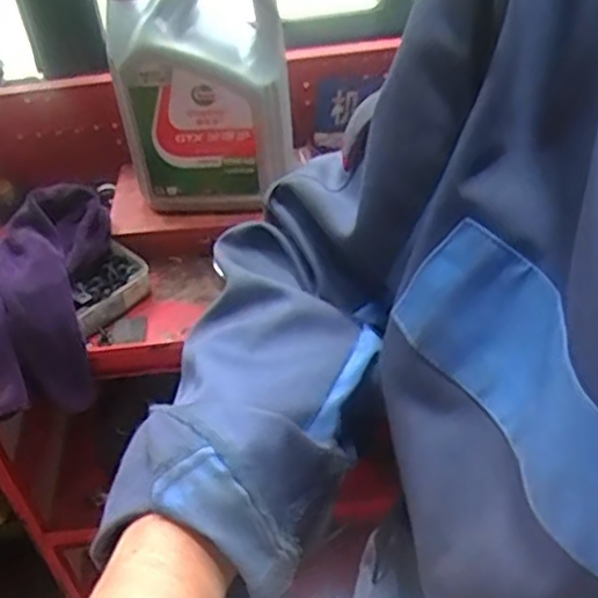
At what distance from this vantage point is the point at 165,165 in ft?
2.829

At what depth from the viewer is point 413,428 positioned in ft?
0.991

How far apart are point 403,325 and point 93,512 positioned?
85.0cm

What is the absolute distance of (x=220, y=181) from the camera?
86.8 centimetres

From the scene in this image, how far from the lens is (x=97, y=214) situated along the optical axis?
0.856m

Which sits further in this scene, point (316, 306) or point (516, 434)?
point (316, 306)

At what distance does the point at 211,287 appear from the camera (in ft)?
2.874

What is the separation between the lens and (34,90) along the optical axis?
92.6cm

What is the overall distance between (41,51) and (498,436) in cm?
107.6

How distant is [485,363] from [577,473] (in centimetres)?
6.5

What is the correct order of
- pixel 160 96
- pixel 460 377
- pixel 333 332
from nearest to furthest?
1. pixel 460 377
2. pixel 333 332
3. pixel 160 96

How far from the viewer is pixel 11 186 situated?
98.0 cm

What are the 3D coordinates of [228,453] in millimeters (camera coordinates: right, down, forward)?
(-26, 58, 288)

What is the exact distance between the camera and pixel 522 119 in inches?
10.98

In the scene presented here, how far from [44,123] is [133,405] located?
377 millimetres

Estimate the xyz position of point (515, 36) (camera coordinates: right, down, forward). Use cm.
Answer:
(7.3, -8.9, 26.7)

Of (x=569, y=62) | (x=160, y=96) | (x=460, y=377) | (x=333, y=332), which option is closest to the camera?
(x=569, y=62)

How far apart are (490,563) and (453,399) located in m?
0.060

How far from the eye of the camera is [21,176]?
3.220ft

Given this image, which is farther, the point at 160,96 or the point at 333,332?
the point at 160,96

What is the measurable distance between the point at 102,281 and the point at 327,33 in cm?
41.6

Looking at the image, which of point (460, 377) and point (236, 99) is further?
point (236, 99)

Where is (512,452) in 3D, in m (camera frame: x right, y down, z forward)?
(0.076, 0.055, 0.278)
